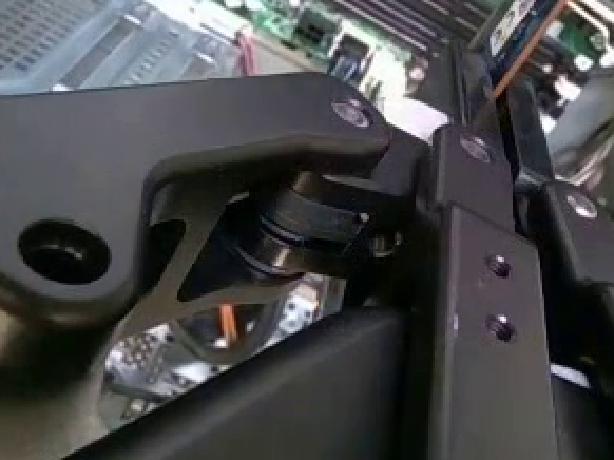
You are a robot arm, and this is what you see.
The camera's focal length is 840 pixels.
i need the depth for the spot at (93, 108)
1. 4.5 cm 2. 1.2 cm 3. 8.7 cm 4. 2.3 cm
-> 3. 8.7 cm
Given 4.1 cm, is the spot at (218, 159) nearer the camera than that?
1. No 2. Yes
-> 1. No
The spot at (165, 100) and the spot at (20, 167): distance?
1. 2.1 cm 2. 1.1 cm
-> 1. 2.1 cm
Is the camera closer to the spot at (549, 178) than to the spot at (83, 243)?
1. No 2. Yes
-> 1. No
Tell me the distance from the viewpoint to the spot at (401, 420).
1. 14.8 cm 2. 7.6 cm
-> 2. 7.6 cm
